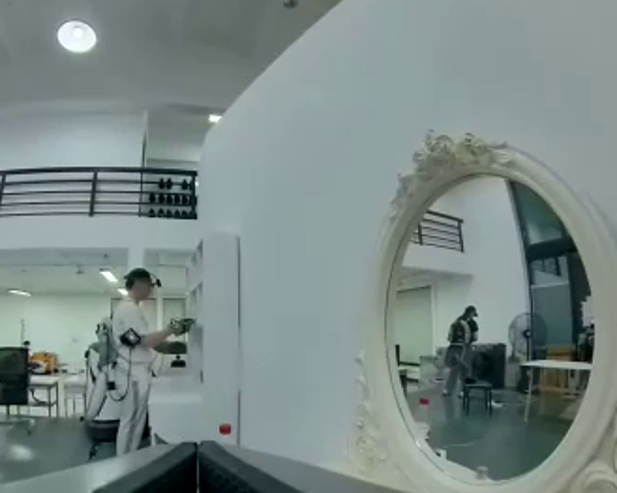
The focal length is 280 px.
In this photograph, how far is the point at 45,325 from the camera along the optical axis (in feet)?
12.27

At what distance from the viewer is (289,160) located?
1.28 metres

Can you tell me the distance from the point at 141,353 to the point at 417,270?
1.86 meters

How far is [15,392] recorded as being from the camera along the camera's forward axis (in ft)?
5.34

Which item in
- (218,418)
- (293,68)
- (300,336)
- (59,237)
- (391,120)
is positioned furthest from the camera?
(59,237)

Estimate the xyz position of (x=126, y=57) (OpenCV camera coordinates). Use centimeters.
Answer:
(-258.6, -325.7, 370.5)

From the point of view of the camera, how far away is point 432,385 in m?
0.60

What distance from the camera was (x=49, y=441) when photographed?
61.42 inches

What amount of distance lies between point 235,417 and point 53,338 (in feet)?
15.97

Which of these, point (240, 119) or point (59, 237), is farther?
point (59, 237)

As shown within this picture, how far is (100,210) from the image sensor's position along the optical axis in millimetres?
3358

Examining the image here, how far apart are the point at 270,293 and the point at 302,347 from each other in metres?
0.40

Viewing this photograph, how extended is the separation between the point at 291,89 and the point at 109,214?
3350mm

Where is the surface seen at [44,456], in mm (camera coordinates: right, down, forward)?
(-2177, 1800, 1286)

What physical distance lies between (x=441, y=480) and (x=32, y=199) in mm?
5023

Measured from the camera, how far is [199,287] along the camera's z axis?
188.8 centimetres

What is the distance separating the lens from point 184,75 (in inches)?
171.42

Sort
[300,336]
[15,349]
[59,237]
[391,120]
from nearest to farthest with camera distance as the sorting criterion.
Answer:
[391,120]
[300,336]
[15,349]
[59,237]

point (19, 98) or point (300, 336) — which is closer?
point (300, 336)

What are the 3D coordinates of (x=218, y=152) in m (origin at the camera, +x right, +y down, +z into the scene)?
(-0.829, -0.949, 2.721)

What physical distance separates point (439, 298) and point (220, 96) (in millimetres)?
5331

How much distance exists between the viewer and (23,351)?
1.96 meters

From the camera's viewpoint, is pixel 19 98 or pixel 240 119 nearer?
pixel 240 119
